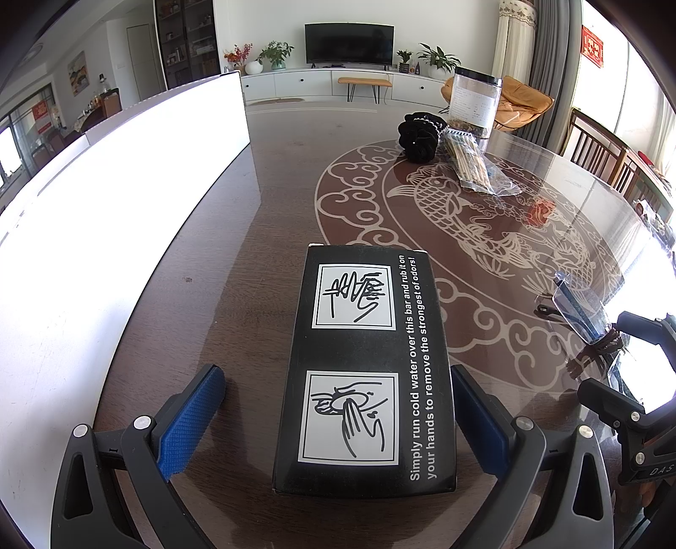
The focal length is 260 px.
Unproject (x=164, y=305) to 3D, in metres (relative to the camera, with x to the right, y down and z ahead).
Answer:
(-0.105, 0.008, 0.140)

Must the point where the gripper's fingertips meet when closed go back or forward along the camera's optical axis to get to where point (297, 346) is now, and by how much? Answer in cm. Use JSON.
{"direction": "back", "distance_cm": 4.2}

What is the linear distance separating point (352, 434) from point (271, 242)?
5.25 inches

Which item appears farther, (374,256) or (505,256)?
(505,256)

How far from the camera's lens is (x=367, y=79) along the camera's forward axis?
188.5cm

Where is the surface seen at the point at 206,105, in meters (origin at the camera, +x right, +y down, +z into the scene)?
(-0.116, -0.175, 0.175)

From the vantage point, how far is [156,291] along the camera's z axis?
146 mm

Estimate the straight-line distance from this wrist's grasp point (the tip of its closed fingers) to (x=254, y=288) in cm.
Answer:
6.0

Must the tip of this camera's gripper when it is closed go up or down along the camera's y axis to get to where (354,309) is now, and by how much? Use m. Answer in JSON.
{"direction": "up", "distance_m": 0.028}

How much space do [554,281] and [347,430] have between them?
0.634 feet

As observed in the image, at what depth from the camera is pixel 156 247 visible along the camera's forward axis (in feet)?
0.51

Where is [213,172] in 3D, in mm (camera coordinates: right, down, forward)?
(-116, -119, 218)

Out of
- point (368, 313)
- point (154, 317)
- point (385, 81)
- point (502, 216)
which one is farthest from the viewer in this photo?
point (385, 81)

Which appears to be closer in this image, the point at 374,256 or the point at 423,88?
the point at 374,256

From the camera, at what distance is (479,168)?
219 mm

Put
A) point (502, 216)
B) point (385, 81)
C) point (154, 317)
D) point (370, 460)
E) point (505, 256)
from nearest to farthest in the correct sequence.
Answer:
1. point (370, 460)
2. point (154, 317)
3. point (505, 256)
4. point (502, 216)
5. point (385, 81)

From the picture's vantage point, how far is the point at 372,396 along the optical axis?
0.08 metres

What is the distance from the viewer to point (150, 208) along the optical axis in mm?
142

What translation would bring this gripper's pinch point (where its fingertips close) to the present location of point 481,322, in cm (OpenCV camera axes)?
(8.6, -1.8, 0.0)

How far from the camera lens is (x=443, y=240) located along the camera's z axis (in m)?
0.17

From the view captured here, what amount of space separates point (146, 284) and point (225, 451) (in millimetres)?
127

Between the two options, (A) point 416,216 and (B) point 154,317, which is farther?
(A) point 416,216

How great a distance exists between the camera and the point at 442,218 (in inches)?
7.30

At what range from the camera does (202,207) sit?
0.652ft

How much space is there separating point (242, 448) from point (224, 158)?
0.863ft

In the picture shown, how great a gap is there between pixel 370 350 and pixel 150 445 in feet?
0.26

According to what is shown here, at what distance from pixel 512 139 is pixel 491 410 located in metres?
0.56
